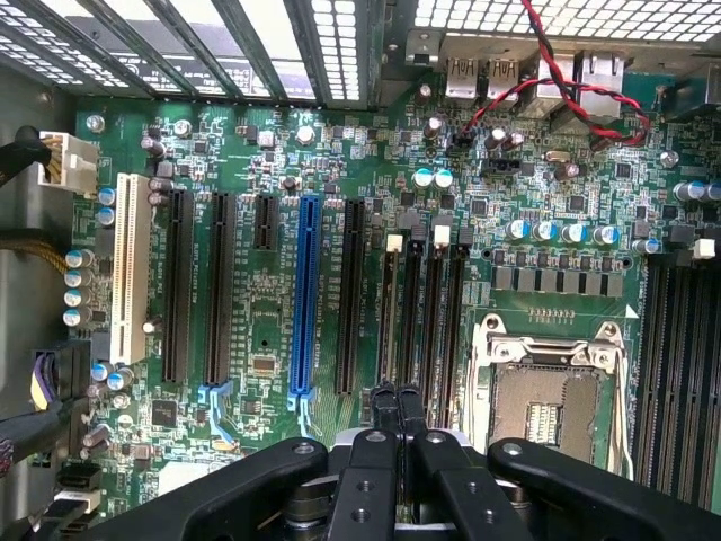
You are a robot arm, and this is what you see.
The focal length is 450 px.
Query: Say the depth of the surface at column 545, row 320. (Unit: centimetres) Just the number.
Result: 20.9
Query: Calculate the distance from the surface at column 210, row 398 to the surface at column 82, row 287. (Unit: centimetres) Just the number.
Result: 8.0
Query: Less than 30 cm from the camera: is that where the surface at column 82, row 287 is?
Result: yes
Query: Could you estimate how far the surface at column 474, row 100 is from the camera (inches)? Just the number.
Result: 7.6
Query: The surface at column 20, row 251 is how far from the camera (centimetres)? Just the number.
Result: 19.0
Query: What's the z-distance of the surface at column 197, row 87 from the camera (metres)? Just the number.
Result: 0.195
